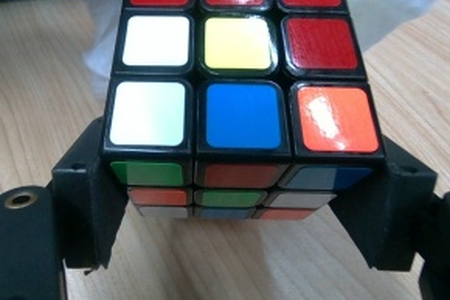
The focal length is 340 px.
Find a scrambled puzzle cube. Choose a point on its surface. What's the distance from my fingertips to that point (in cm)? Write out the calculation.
Where the fingertips would meet: pixel (218, 140), depth ≈ 11.2 cm
Scrambled puzzle cube: pixel (241, 132), depth ≈ 5.8 cm
Ahead = object depth − fingertip depth = 5.8 − 11.2 = -5.4 cm
Right of the fingertips ≈ 0.0 cm
Down from the fingertips ≈ -0.4 cm
Distance = √(ahead² + right² + down²) = √((-5.4)² + 0.0² + (-0.4)²) = 5.4 cm
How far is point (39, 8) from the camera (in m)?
0.219
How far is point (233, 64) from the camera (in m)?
0.066
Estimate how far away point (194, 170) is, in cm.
6.1
